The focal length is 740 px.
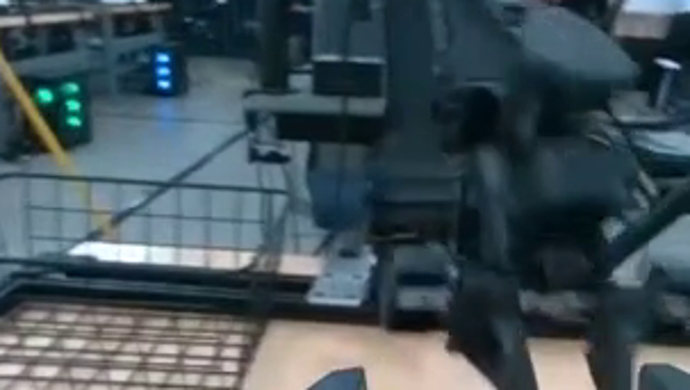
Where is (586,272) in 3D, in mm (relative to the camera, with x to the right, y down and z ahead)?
(133, 42, 390)

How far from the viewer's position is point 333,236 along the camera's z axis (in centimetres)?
85.9

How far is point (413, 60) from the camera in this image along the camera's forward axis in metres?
0.640

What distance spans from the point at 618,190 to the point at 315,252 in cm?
54.1

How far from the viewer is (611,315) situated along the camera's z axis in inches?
15.21

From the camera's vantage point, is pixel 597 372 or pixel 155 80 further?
pixel 155 80

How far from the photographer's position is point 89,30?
5.593 meters

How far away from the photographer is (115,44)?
559.0 centimetres

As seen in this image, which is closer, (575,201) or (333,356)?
(575,201)

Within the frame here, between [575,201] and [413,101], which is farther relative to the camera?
[413,101]

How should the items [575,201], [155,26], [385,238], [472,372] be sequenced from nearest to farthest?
[575,201] < [472,372] < [385,238] < [155,26]

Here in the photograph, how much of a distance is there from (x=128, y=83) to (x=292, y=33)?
4.875 meters

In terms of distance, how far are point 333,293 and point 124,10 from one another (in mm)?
5047

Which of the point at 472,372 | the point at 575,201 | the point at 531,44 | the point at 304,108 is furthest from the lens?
the point at 304,108

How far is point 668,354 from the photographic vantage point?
2.152 ft

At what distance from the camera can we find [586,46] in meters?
0.412

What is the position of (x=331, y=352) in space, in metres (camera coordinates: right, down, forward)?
(-0.011, 0.140, 0.654)

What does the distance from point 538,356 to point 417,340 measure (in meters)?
0.112

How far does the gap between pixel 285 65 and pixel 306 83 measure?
0.042 metres

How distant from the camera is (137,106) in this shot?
18.907 feet

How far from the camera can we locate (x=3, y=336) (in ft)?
2.207

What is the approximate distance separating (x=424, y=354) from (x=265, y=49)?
655 millimetres

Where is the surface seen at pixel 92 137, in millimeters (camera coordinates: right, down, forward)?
(-1611, -354, 5056)
